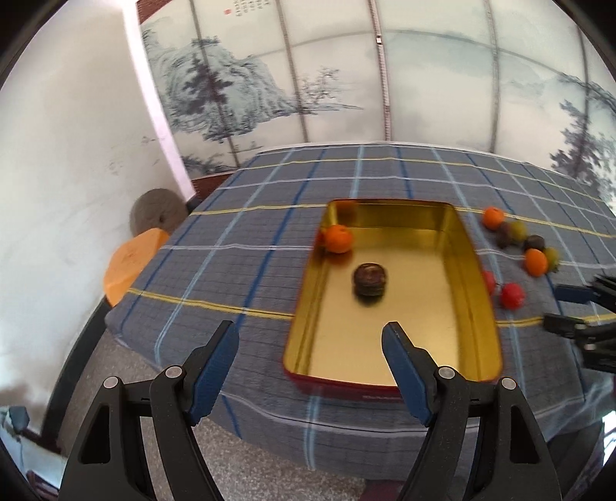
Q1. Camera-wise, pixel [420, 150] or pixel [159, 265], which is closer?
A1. Pixel [159, 265].

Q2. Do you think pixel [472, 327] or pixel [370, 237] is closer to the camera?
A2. Pixel [472, 327].

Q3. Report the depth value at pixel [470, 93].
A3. 59.5 cm.

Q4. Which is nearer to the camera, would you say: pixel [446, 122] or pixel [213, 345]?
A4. Pixel [213, 345].

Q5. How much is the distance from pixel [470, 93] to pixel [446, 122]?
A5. 18.7 cm.

